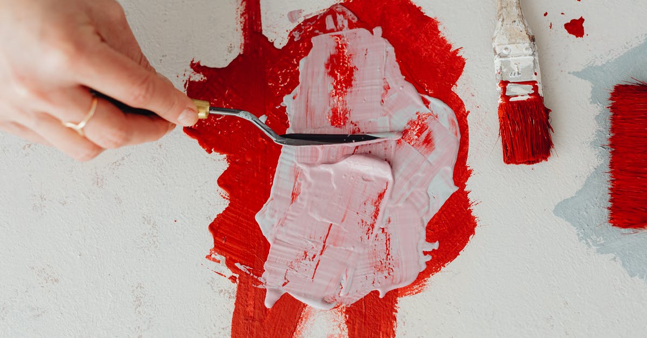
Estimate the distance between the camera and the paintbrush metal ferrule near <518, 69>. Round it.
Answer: 12 in
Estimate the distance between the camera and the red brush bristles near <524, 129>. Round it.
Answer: 12 in
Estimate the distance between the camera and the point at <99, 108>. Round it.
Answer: 10 in
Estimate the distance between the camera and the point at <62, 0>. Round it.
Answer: 9 in
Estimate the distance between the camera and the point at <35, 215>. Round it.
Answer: 13 in
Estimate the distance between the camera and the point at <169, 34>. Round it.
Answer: 13 in
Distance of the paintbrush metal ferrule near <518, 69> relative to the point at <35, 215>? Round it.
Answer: 13 in
